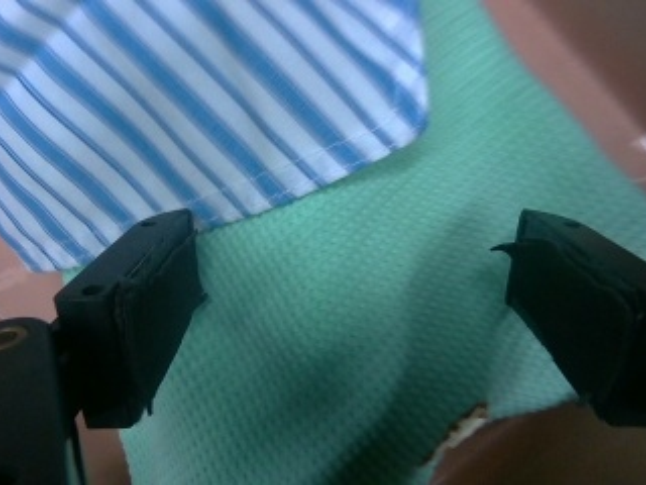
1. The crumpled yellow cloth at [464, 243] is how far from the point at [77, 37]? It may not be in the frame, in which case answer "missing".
missing
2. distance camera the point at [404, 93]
From the viewpoint of this photo, the point at [404, 93] is 9.0 cm away.
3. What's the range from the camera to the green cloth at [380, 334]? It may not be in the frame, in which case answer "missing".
The green cloth at [380, 334] appears at a camera distance of 9.0 cm.
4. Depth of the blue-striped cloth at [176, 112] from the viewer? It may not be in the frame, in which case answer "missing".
In camera coordinates, the blue-striped cloth at [176, 112] has a depth of 9.2 cm.
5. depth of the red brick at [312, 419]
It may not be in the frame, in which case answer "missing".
missing
